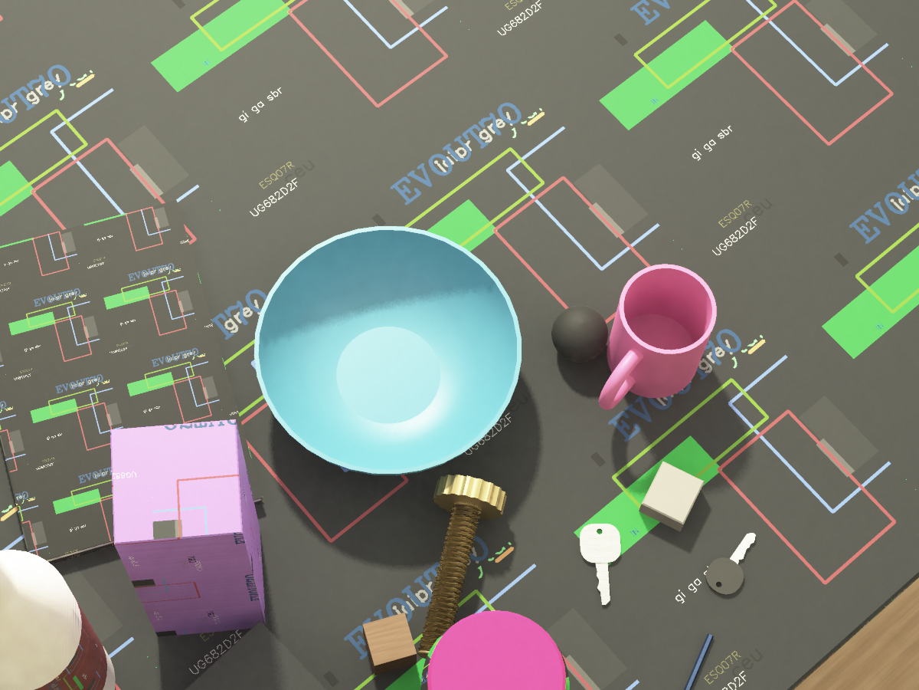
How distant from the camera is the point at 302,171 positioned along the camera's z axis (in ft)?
4.72

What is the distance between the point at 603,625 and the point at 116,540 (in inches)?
14.52

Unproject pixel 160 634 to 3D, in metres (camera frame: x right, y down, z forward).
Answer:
(-0.198, 0.192, 1.298)

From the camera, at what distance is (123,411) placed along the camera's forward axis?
1351 millimetres

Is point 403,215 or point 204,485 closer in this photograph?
point 204,485

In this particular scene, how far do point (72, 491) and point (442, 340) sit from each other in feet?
0.91

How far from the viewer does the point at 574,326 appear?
4.448 ft

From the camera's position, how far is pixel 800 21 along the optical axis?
1500 mm

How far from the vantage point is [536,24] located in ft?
4.89

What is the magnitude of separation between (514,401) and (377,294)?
0.12 meters

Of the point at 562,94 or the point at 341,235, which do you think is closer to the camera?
the point at 341,235

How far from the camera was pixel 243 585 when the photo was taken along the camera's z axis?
47.53 inches

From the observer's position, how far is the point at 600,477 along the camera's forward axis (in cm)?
135.6

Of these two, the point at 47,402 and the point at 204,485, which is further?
the point at 47,402

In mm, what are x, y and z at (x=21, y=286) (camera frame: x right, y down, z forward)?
(-309, -41, 1384)

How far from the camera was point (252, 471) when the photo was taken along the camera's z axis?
1337 millimetres

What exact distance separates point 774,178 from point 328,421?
1.245ft
